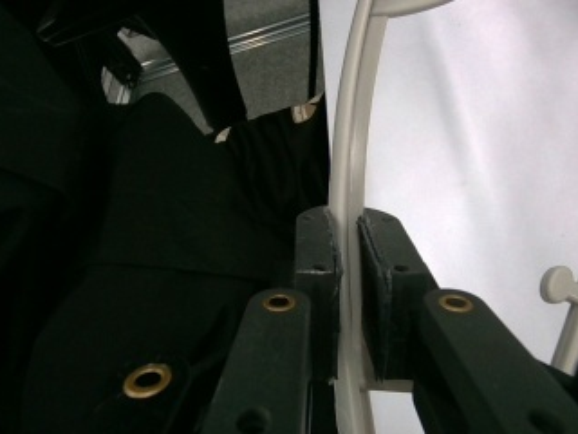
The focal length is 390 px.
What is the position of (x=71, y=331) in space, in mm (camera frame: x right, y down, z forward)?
(-132, 70, 246)

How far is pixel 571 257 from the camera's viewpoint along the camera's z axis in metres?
0.171

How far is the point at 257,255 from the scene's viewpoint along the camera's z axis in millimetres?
293

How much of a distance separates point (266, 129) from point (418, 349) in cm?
34.7

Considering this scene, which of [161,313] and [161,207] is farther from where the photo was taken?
[161,207]

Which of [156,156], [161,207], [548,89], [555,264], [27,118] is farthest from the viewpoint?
[156,156]

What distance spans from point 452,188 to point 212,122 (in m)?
0.457

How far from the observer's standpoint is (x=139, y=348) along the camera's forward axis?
0.243 meters

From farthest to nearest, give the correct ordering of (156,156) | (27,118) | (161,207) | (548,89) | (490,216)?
1. (156,156)
2. (161,207)
3. (27,118)
4. (548,89)
5. (490,216)

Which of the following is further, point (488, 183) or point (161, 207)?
point (161, 207)

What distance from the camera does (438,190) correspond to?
0.208 meters

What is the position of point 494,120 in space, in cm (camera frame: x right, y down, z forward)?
(11.7, -5.5, 21.7)

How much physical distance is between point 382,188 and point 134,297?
6.62 inches

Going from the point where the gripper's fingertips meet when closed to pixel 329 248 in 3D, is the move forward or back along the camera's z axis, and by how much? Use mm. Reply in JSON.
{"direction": "back", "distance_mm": 29}

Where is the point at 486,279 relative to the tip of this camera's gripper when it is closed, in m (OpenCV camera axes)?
(0.078, 0.023, 0.068)

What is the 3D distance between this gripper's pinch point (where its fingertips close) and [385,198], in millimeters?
113

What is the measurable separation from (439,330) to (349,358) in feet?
0.088

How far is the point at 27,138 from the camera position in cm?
23.8

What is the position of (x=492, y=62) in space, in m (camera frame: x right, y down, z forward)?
(0.126, -0.096, 0.235)

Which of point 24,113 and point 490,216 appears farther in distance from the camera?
point 24,113

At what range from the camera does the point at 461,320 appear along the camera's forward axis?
0.063 metres

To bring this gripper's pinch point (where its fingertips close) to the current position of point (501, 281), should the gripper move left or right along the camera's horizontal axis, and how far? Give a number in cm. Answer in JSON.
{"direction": "right", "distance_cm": 8.3}

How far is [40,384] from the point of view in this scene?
23.5cm

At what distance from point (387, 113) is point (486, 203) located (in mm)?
85

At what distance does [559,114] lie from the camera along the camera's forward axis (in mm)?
205

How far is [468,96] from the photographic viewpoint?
0.230 meters

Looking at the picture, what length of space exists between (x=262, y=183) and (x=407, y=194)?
18.0 cm
